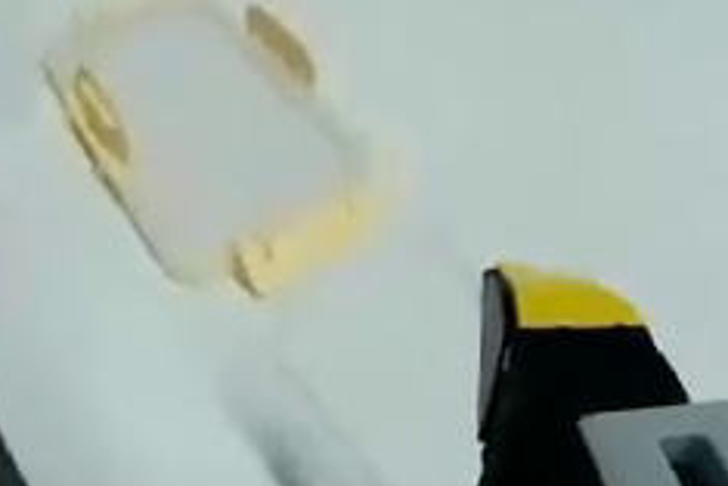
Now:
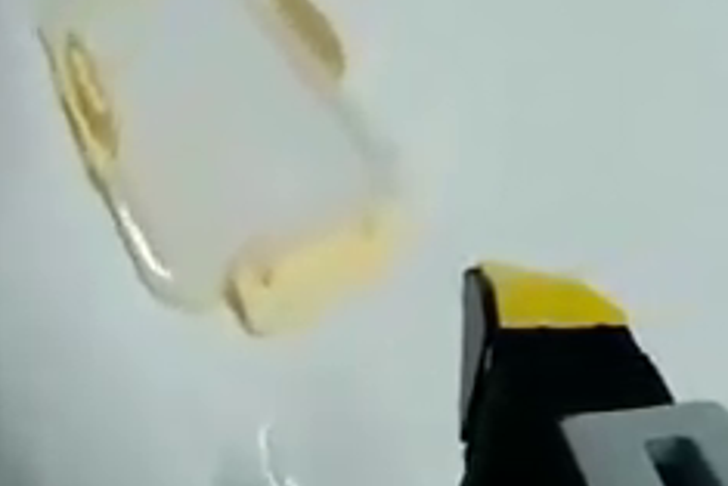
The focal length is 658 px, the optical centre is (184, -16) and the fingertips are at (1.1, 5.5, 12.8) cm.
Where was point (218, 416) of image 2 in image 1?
[233, 367]
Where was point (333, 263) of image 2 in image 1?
[324, 235]
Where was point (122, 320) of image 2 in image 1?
[141, 299]
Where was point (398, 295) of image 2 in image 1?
[388, 257]
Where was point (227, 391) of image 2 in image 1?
[239, 346]
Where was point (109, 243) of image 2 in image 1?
[126, 236]
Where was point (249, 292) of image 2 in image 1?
[254, 265]
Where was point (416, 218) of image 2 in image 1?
[394, 195]
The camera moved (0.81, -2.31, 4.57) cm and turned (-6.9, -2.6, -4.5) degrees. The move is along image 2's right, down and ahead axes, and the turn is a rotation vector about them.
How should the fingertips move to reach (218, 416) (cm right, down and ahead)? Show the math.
Match in image 1: (233, 367)
Lens distortion: too large to triangulate
Depth ≈ 17.5 cm
Right of the camera ≈ 1.1 cm
Down from the camera ≈ 13.6 cm
From the fingertips = (right, down, depth) − fingertips = (1.1, 13.6, 17.5) − (1.1, 5.5, 12.8) = (0.0, 8.1, 4.7) cm
Would closing now pinch that exact spot? no
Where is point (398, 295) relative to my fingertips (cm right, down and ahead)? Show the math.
Match in image 1: (388, 257)
Lens distortion: too large to triangulate
Depth ≈ 20.5 cm
Right of the camera ≈ 7.5 cm
Down from the camera ≈ 11.0 cm
From the fingertips = (right, down, depth) − fingertips = (7.5, 11.0, 20.5) − (1.1, 5.5, 12.8) = (6.4, 5.5, 7.7) cm
Would closing now pinch that exact spot? no
